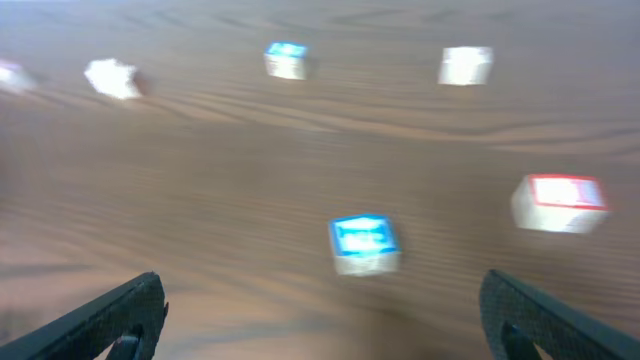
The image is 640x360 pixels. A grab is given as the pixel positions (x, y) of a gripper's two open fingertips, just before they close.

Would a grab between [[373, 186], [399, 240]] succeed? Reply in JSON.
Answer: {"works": false, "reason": "slips"}

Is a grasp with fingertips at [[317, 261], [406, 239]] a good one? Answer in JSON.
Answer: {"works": true}

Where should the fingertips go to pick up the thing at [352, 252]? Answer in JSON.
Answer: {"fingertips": [[323, 260], [401, 243]]}

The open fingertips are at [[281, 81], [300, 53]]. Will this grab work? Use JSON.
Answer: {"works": true}

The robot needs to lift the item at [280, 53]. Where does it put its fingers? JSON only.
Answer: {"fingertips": [[281, 80], [310, 56]]}

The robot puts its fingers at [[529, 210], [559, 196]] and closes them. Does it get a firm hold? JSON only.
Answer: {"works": false, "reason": "too_narrow"}

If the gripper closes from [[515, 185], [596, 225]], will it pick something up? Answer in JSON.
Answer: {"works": true}

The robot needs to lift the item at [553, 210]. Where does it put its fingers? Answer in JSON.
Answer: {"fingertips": [[509, 185], [597, 236]]}

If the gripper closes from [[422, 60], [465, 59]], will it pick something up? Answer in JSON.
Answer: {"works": false, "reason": "misses"}

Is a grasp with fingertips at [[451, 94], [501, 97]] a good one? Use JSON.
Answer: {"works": false, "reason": "misses"}

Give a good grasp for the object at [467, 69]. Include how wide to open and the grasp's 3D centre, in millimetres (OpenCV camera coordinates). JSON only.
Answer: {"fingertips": [[439, 72], [485, 75]], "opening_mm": 49, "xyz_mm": [162, -117, 360]}

